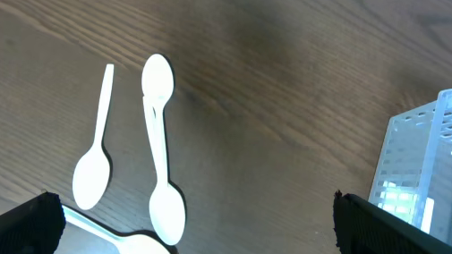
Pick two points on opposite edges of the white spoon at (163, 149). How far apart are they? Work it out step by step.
Physical span ≈ 21.9 cm
Opposite edges: (157, 54), (169, 244)
Apparent span = √((169 - 157)² + (244 - 54)²) = 190 px
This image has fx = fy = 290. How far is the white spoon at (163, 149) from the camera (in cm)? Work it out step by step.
Distance = focal length × physical span / apparent span = 290 × 21.9 / 190 = 33.4 cm
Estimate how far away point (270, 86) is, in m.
0.370
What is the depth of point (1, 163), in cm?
32.3
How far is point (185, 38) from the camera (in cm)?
37.6
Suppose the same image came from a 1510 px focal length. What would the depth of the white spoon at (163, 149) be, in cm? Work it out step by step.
Distance = focal length × physical span / apparent span = 1510 × 21.9 / 190 = 174.0 cm
